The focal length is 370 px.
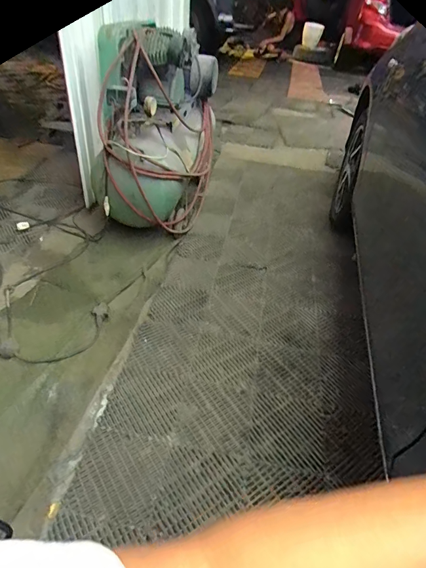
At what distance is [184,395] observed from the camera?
1038mm

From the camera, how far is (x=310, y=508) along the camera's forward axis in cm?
25.4

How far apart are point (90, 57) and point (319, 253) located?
1.170m

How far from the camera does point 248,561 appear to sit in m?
0.231

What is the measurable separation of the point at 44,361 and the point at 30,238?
68.5 centimetres

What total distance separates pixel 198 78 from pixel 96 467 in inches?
58.30

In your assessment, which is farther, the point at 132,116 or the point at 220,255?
the point at 220,255

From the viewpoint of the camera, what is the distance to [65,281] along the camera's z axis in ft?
4.487

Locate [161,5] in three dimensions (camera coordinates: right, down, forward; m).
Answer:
(-0.271, -1.464, 1.930)

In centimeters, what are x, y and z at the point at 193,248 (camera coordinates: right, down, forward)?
(-8.1, -14.9, 153.0)

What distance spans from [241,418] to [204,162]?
1075mm

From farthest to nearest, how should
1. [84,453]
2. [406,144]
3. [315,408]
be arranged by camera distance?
1. [406,144]
2. [315,408]
3. [84,453]

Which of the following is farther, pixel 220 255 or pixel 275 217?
pixel 275 217

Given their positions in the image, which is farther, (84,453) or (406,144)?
(406,144)

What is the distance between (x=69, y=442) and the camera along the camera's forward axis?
3.070 feet

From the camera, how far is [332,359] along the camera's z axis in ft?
3.835

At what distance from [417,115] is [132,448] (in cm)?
140.5

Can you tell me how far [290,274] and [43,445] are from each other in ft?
3.326

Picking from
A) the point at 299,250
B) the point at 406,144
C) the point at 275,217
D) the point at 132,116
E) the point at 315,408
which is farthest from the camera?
the point at 275,217

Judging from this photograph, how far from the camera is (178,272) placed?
1.424 m

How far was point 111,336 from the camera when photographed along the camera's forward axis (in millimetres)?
1183

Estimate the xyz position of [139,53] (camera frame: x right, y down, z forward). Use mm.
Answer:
(-238, -750, 1194)

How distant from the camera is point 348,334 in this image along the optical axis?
1.237 m
